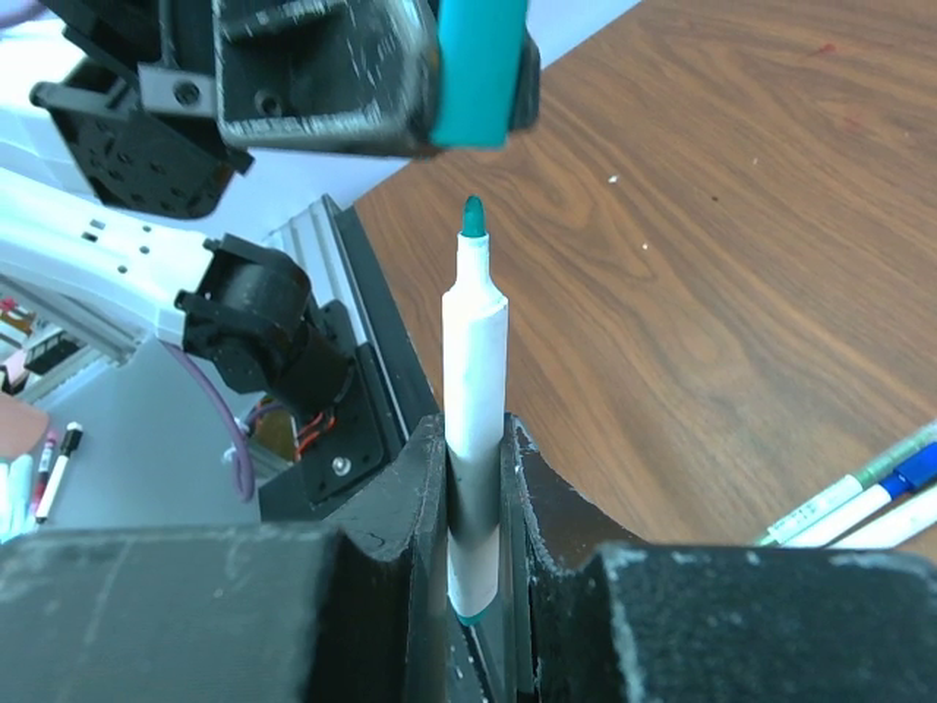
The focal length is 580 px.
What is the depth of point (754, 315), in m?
0.358
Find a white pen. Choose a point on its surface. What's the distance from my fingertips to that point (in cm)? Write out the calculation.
Where the fingertips would meet: at (474, 430), depth ~ 14.9 cm
White pen: at (473, 303), depth ~ 10.2 cm
Ahead = object depth - fingertip depth = 10.2 - 14.9 = -4.7 cm
Right of the fingertips ~ 0.0 cm
Down from the fingertips ~ -2.8 cm
Distance = sqrt(ahead**2 + right**2 + down**2) = sqrt((-4.7)**2 + 0.0**2 + (-2.8)**2) = 5.5 cm
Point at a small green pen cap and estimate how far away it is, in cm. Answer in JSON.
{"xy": [473, 216], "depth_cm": 9.8}
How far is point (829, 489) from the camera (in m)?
0.282
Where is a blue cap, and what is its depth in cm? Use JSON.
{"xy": [915, 472], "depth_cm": 26.6}
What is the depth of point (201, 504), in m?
0.486
